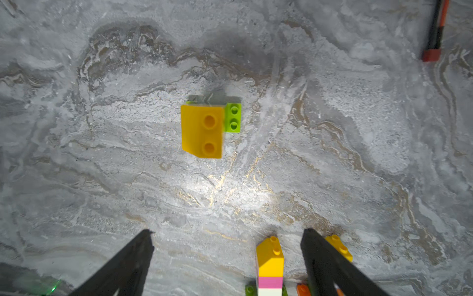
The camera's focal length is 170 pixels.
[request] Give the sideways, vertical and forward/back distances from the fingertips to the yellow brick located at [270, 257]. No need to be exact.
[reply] 51 mm right, 127 mm down and 68 mm forward, gripper frame.
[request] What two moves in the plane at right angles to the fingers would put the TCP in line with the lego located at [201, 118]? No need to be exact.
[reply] About 18 mm left and 55 mm up.
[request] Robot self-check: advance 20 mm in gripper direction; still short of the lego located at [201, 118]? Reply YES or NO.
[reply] YES.
